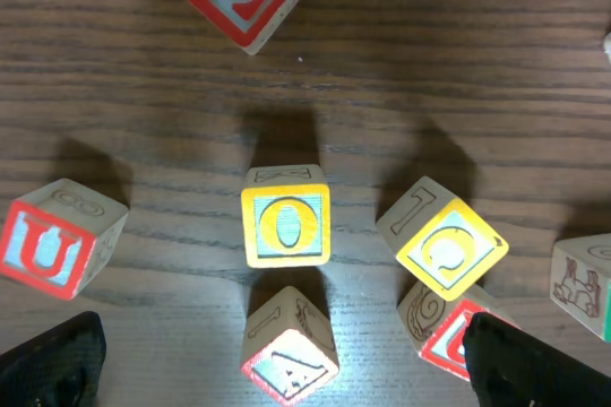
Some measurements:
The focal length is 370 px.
After img = np.fliplr(img), which side of the red-faced cube at <435, 318> is the block at <66, 221> on, left or right? Answer: right
If a marble started at the red-faced cube at <435, 318> and rolled straight toward the left edge of the photo, would it cross the photo's centre line? Answer: yes
Viewing this photo on a small screen that starts at the top and scrolls down, which of the block at <66, 221> or the red-faced cube at <435, 318> comes into view last? Answer: the red-faced cube
Working up from the photo's lower edge, would the red-faced cube at <435, 318> be met sooner than the block at <66, 221>? Answer: yes
If the gripper needs to reach the block at <66, 221>, does it go right or left from the camera's viewpoint? Answer: left
